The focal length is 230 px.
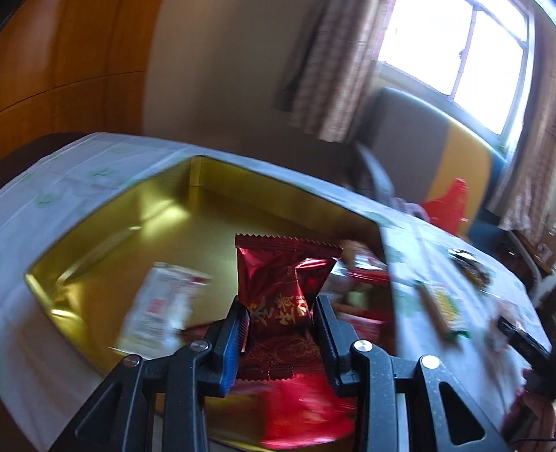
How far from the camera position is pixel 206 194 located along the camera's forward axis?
322 millimetres

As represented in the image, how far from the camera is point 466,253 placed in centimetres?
37.5

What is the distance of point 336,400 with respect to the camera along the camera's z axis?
0.122m

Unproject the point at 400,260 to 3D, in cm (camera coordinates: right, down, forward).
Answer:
(19.3, 5.2, 32.5)

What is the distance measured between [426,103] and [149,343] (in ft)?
4.311

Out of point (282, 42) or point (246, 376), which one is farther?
point (282, 42)

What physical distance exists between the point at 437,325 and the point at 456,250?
256 millimetres

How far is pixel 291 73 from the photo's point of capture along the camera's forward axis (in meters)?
1.036

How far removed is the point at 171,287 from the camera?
0.167 m

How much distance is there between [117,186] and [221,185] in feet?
0.567

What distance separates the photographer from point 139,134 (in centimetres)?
139.9

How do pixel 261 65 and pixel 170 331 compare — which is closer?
pixel 170 331

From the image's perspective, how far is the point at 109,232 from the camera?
0.191m

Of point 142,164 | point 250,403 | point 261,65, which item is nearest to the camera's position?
point 250,403

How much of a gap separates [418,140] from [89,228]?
47.64 inches

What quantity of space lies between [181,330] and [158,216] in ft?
0.536

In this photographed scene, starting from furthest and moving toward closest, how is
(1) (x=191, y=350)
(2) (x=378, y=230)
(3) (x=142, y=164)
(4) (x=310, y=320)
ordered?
(3) (x=142, y=164), (2) (x=378, y=230), (4) (x=310, y=320), (1) (x=191, y=350)

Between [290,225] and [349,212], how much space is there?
3.19 inches

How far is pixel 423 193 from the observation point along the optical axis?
3.285ft

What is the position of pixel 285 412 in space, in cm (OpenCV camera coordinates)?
(0.4, 11.8, 11.2)

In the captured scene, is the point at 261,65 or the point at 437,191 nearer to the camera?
the point at 437,191

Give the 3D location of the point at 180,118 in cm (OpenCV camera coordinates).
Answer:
(-65.4, -73.1, 134.2)

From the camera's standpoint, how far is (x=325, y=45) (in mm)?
790
